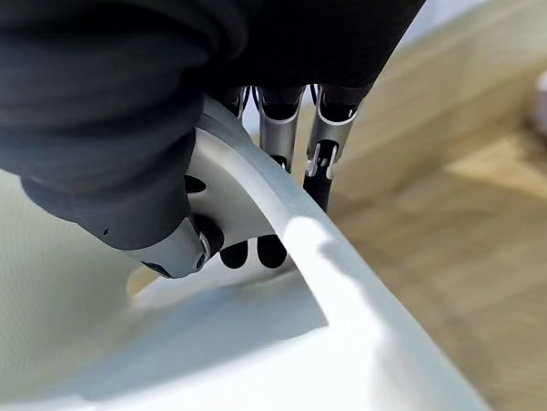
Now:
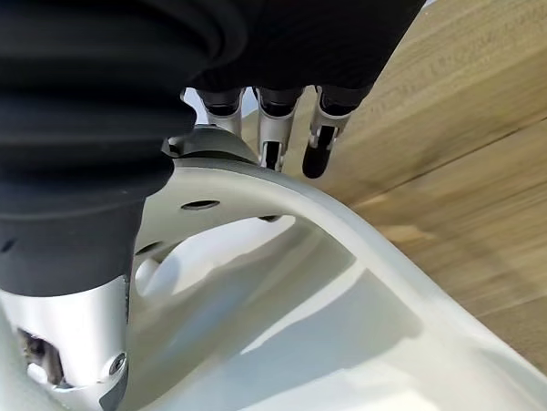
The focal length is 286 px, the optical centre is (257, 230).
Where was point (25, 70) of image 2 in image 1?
on the gripper
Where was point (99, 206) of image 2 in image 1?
on the gripper
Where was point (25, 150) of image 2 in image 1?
on the gripper
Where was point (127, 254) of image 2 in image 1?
on the gripper
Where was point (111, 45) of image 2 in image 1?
on the gripper
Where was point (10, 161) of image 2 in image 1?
on the gripper
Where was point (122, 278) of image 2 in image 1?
on the gripper
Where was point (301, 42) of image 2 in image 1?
on the gripper
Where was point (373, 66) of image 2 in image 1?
on the gripper
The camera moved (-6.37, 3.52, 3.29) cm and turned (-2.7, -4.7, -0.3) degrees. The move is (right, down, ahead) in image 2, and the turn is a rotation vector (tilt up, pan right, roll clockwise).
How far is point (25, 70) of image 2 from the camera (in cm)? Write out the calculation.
Match in image 1: it moves with the camera, so can't triangulate
Depth by eye ~ 4.0 cm
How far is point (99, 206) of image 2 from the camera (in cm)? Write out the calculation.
Match in image 1: it moves with the camera, so can't triangulate
Depth by eye ~ 5.5 cm
